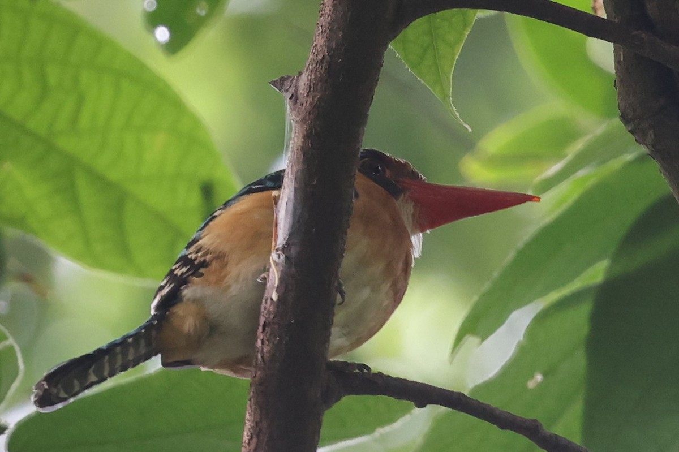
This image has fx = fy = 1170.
### How far is the large green leaf @ (179, 417) from me, looking through this camera?
[A] 0.103 m [B] 0.448 m [C] 0.215 m [D] 0.049 m
B

### Depth reading at the green leaf @ (569, 240)?
[A] 1.894 m [B] 0.928 m [C] 3.863 m [D] 0.455 m
D

### Answer this for the image: the point at (343, 77) closer to the camera than the point at (158, 94)?
[A] No [B] Yes
B

